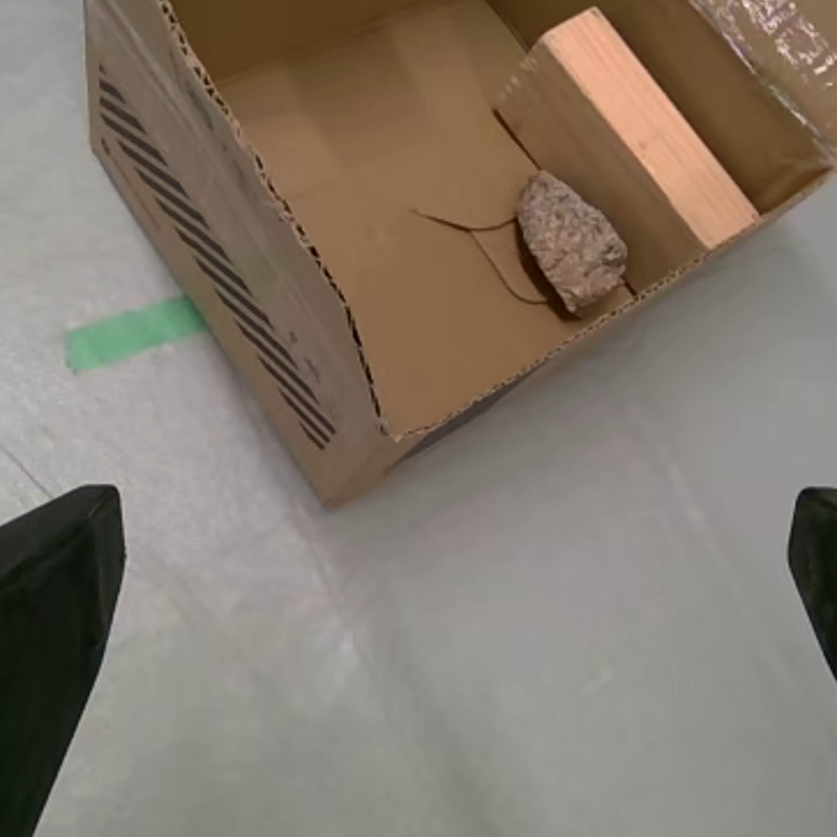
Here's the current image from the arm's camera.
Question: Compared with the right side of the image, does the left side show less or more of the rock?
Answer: less

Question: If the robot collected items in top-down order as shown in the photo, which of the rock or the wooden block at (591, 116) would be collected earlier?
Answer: the wooden block

